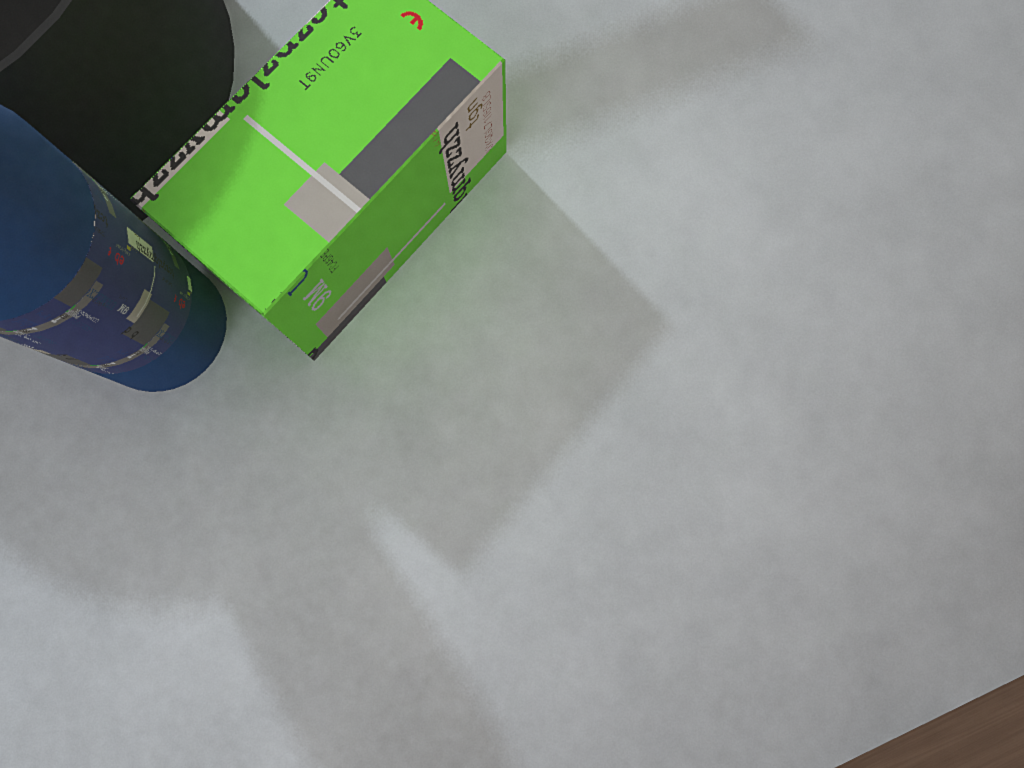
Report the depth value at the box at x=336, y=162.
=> 291 mm
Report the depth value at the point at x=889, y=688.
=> 327 mm
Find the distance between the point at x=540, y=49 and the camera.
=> 382 mm
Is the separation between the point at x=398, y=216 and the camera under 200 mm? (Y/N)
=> N
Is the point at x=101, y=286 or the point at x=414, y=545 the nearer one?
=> the point at x=101, y=286
